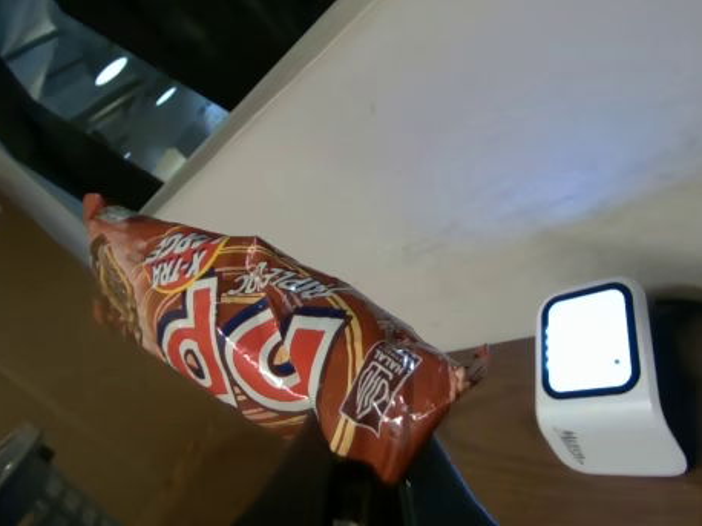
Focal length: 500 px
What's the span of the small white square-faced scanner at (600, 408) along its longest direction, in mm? Around 132 mm, longest side.
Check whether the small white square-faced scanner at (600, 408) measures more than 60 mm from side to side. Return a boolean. true
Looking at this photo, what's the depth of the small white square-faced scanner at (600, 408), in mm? Looks like 325 mm.
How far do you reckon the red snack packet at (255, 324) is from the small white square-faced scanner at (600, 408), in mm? About 308 mm apart.
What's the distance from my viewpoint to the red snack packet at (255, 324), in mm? Somewhere near 91 mm.
